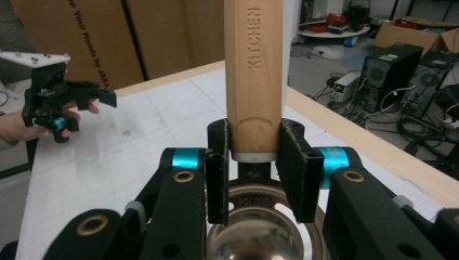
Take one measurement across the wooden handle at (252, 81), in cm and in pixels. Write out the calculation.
Real span ≈ 2.2 cm
Endpoints: (226, 81), (280, 81)
Span in pixels = 280 - 226 = 54 px
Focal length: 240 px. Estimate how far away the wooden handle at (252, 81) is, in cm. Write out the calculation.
Depth = focal length · real span / span in pixels = 240 · 2.2 / 54 = 9.8 cm
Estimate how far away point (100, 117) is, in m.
0.551
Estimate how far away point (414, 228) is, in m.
0.047
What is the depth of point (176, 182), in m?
0.062
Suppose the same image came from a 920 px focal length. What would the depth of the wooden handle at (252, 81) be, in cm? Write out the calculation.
Depth = focal length · real span / span in pixels = 920 · 2.2 / 54 = 37.5 cm
